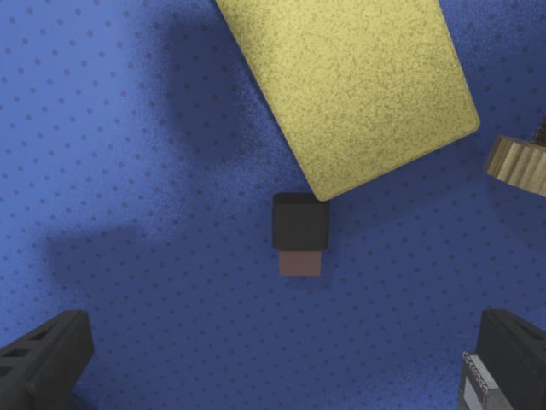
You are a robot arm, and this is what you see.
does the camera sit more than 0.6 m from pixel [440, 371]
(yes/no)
no
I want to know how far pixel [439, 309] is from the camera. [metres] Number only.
0.222
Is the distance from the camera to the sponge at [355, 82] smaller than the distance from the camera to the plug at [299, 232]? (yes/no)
yes
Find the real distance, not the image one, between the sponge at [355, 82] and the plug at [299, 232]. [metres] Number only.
0.069
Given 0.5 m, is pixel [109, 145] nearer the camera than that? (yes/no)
yes
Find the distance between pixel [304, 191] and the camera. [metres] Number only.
0.200
